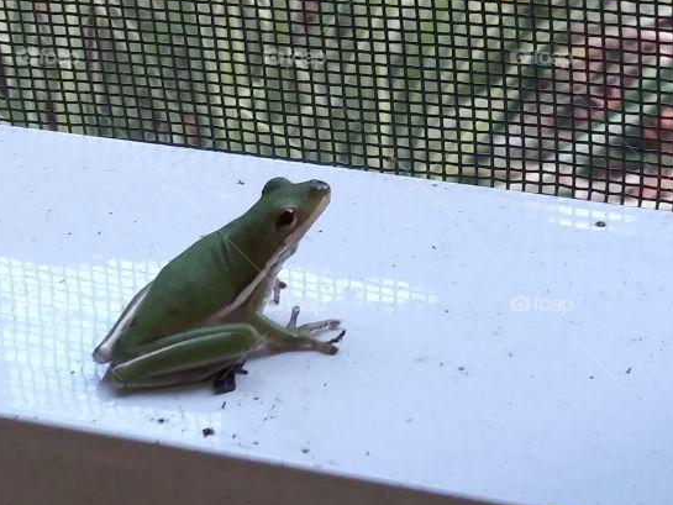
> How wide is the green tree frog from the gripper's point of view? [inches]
0.6 in.
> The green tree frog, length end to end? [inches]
1.3 in.
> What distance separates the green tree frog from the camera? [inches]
11.2 in.
